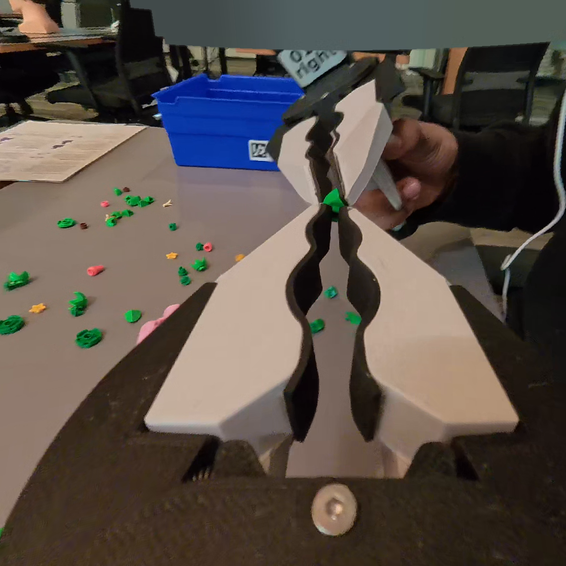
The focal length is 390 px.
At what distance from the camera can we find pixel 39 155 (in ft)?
2.064

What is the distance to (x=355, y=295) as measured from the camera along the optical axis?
4.29 inches

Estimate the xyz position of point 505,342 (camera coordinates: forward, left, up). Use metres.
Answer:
(0.075, -0.046, -0.012)

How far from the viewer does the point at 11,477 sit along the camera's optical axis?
23.2 centimetres

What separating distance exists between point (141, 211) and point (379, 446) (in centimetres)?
37.7

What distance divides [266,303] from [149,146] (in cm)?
66.6

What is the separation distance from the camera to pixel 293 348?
0.080 meters

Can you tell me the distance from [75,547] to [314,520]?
1.22 inches

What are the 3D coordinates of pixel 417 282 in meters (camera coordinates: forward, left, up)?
(0.092, -0.034, 0.000)

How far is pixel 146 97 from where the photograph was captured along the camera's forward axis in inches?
88.75

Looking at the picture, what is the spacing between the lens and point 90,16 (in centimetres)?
380.0

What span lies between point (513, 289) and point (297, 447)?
0.803ft

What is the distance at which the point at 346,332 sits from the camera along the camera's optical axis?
29.8 centimetres

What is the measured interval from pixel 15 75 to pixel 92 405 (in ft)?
9.576

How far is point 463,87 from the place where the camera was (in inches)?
61.88

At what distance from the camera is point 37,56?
2.271 meters

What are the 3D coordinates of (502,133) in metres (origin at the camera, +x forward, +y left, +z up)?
(0.310, -0.199, 0.134)
